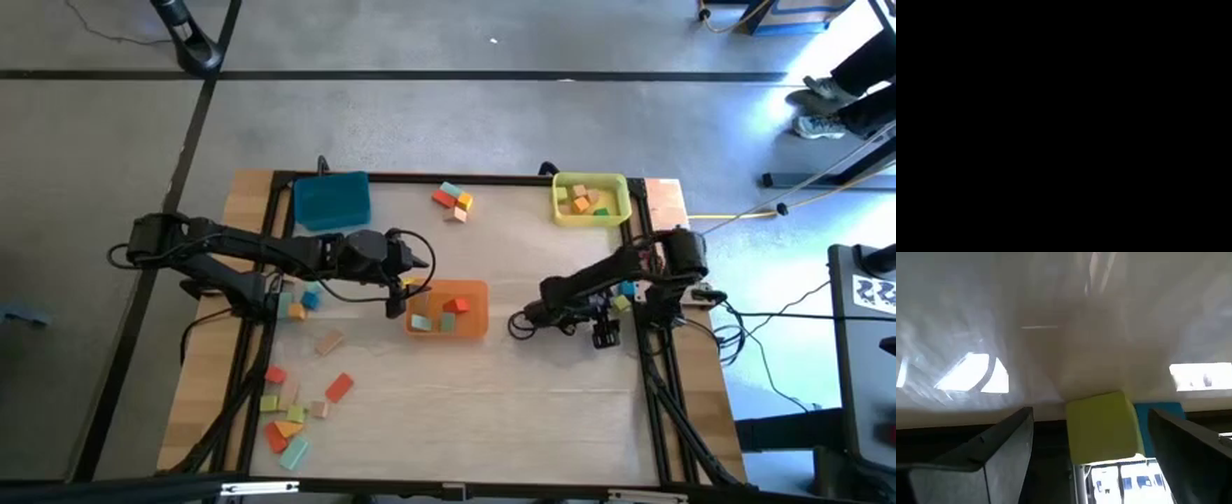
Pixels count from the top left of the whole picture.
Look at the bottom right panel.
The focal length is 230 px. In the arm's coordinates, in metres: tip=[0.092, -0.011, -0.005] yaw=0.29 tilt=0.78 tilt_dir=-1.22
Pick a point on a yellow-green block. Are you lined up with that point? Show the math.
Yellow-green block: pixel (1104, 428)
Spot straight below the gripper: (1088, 394)
Offset right in the image ≈ 0.008 m
Offset up in the image ≈ -0.005 m
Image right, in the arm's axes = (cos(yaw), sin(yaw)) = (cos(0.29), sin(0.29)) = (0.958, 0.286)
Image up, in the arm's axes = (-sin(yaw), cos(yaw)) = (-0.286, 0.958)
Move = offset right · image right + offset up · image up = 0.008 · (0.958, 0.286) + (-0.005) · (-0.286, 0.958) = (0.009, -0.003) m
Goal = tip + move = (0.092, -0.011) + (0.009, -0.003) = (0.101, -0.014) m
Distance to move = √(0.009² + (-0.003)²) = 0.009 m
Lined up (within 0.02 m)? 0.009 < 0.02, so yes
